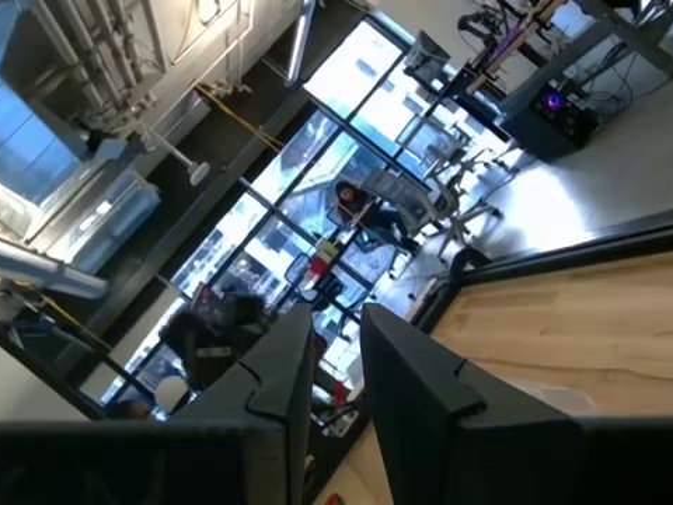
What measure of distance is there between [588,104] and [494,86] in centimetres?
71.6

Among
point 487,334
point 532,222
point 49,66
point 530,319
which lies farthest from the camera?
point 532,222

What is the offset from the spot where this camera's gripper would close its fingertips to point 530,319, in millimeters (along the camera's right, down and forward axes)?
(225, 60, 447)

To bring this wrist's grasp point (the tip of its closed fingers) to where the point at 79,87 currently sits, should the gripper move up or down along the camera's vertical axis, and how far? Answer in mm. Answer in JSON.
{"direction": "up", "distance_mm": 1121}

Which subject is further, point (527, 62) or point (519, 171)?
point (519, 171)

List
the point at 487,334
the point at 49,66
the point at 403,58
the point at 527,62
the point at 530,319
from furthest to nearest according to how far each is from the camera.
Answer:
the point at 403,58
the point at 527,62
the point at 49,66
the point at 487,334
the point at 530,319

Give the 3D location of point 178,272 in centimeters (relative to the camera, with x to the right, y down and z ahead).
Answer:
(-148.1, 18.8, 419.5)

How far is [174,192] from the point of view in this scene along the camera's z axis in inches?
165.92

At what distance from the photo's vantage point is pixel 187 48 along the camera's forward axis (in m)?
3.509

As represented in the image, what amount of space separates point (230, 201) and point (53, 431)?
14.373 feet

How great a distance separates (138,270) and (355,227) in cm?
203.8

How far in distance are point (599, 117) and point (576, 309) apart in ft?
11.112

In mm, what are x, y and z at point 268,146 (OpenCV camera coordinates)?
(-651, -1006, 4309)

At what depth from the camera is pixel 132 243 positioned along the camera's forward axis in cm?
413.9

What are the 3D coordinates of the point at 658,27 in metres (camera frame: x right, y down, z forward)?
(1.958, -1.375, 2.908)

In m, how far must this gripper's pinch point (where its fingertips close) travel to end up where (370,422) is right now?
0.689

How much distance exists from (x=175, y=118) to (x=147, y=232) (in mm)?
1074

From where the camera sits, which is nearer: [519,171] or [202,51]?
[202,51]

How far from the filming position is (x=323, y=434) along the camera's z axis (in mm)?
760

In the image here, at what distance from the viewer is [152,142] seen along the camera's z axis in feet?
12.280

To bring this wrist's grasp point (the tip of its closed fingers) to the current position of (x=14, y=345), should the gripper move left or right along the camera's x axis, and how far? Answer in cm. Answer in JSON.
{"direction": "left", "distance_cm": 135.9}

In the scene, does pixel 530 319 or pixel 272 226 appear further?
pixel 272 226

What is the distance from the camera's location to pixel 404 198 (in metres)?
3.732

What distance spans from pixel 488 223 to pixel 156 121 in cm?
289.7

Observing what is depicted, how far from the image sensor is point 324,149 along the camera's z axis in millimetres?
4318

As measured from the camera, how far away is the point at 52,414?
10.422 feet

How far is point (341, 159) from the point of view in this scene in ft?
14.206
